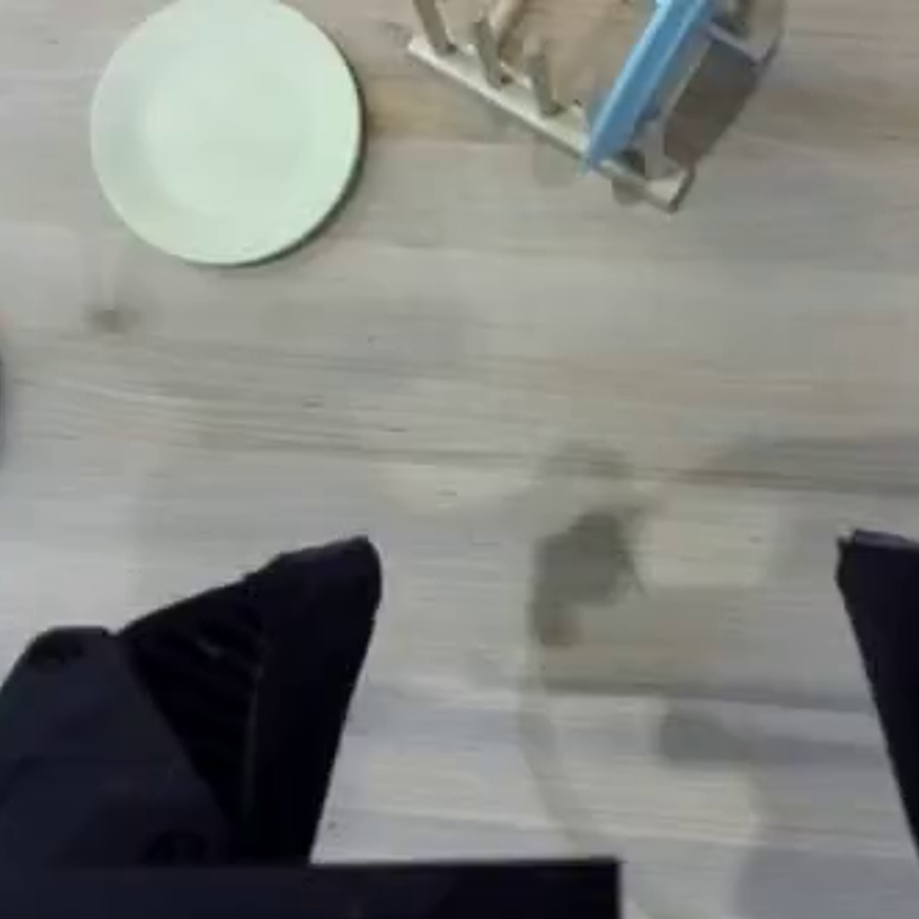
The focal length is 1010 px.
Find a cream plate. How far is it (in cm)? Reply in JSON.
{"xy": [231, 101], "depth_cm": 42.8}
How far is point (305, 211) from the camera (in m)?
0.421
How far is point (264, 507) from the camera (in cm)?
42.6
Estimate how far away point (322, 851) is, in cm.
42.2
